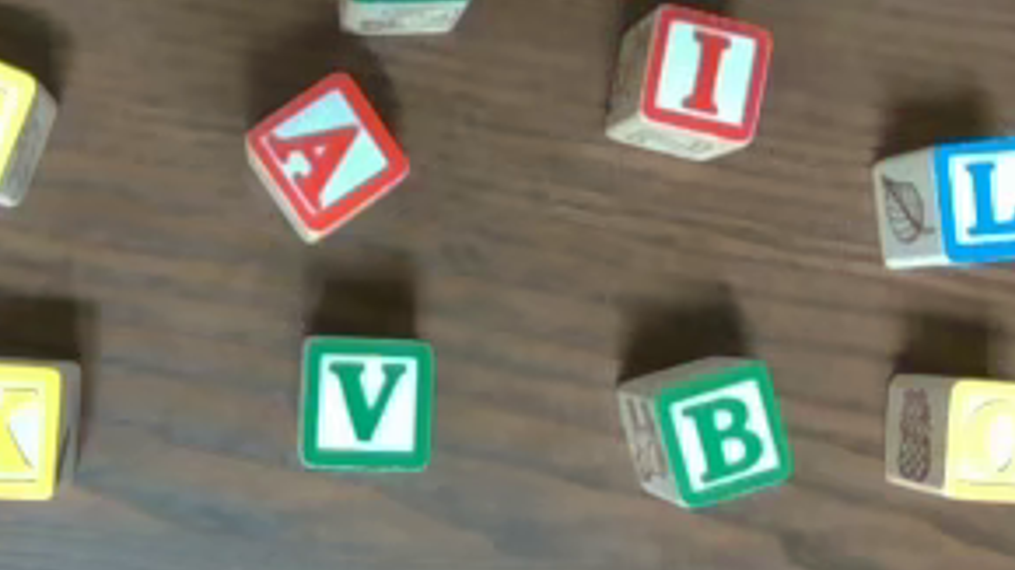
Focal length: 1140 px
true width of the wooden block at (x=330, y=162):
3.1 centimetres
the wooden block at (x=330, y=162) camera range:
26.7 centimetres
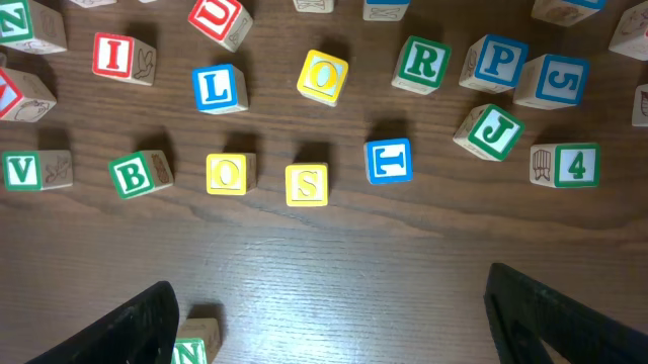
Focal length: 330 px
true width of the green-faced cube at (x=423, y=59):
3.3 centimetres
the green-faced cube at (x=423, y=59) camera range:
22.4 centimetres
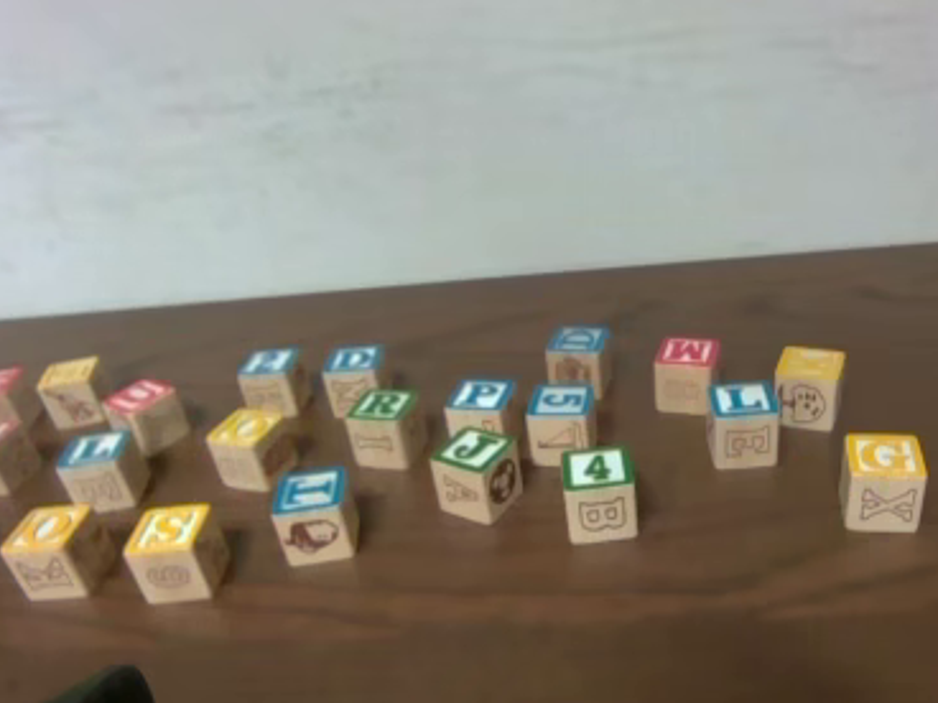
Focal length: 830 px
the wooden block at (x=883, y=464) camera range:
34.1 centimetres
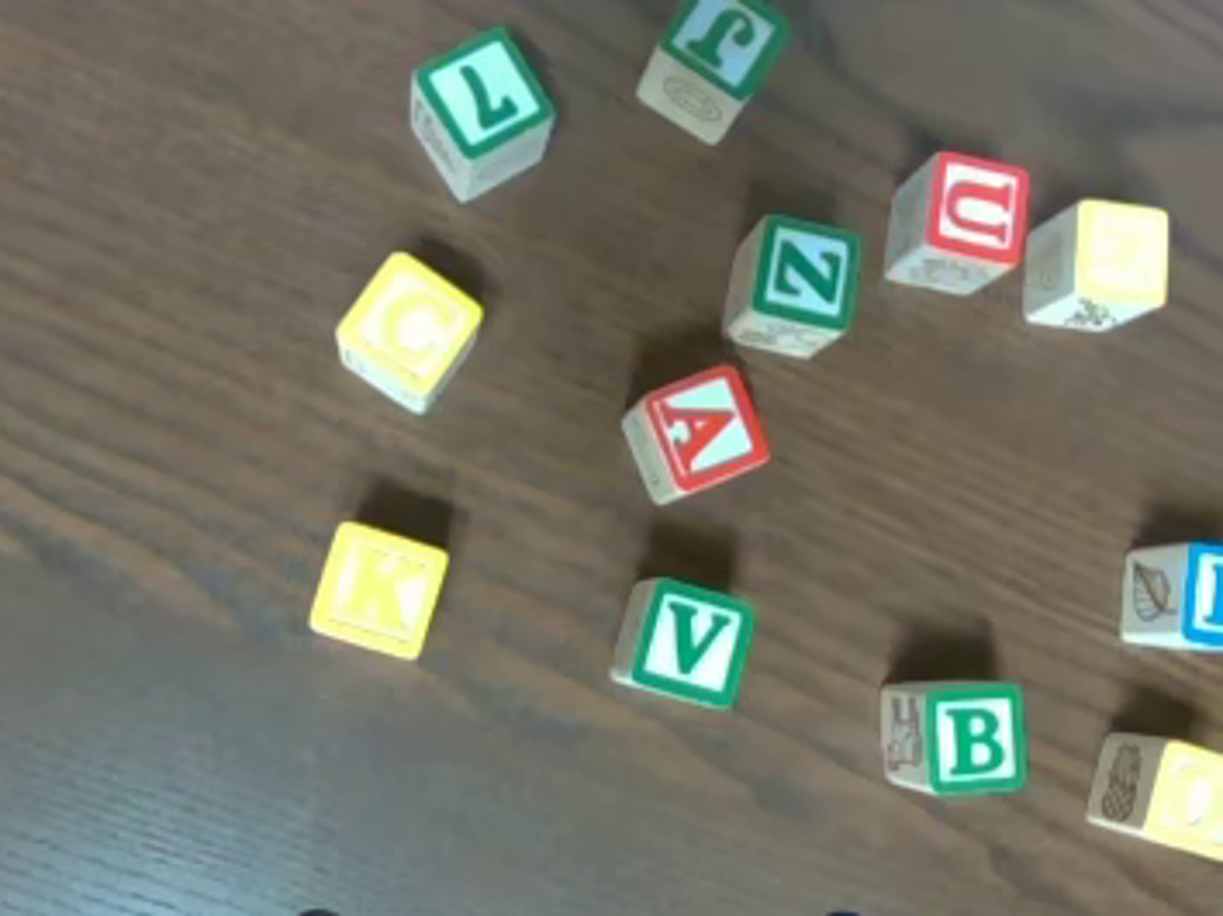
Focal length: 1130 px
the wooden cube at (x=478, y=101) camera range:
30.8 centimetres
